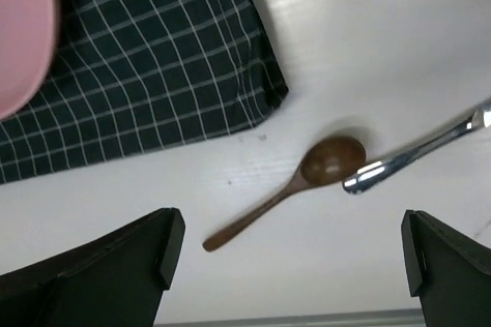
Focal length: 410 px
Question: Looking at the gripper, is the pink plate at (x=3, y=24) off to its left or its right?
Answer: left

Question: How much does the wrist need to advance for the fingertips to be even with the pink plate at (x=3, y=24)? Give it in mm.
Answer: That'd be 164 millimetres.

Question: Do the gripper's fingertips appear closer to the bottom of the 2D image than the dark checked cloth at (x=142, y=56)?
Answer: Yes.

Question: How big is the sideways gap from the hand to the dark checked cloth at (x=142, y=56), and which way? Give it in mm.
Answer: 102 millimetres left, more or less.

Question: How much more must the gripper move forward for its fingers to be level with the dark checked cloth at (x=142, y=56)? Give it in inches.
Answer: 6 inches from the fingertips.

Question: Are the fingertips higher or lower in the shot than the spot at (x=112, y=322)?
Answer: The fingertips are higher in the shot.

